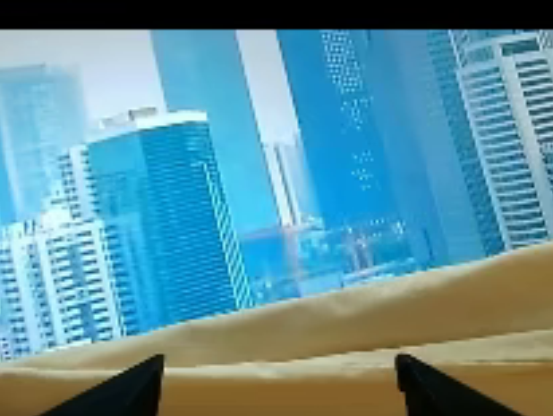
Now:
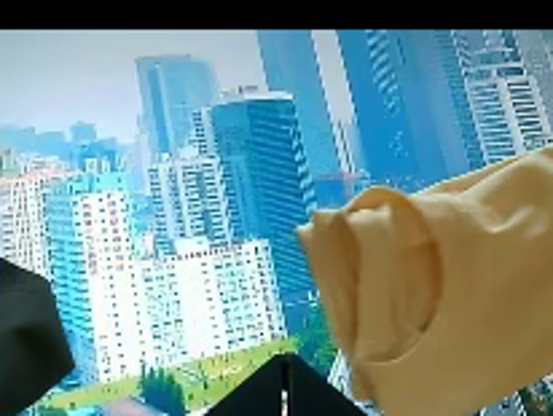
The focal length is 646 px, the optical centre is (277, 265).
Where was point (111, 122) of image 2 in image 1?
out of view
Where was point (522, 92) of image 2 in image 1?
[537, 75]
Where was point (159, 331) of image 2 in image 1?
out of view
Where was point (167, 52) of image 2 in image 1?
[11, 63]
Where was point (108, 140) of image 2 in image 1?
out of view
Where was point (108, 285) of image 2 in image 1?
out of view
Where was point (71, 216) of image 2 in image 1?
out of view
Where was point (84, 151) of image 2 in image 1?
out of view
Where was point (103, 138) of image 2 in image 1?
out of view
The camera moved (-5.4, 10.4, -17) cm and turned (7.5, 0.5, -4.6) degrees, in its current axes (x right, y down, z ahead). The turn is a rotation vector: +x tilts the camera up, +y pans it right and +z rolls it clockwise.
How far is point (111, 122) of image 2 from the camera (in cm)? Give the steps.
In image 1: out of view, so can't triangulate
Depth ≈ 53.3 cm
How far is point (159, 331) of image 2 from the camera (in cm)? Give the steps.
In image 1: out of view, so can't triangulate
Depth ≈ 49.6 cm
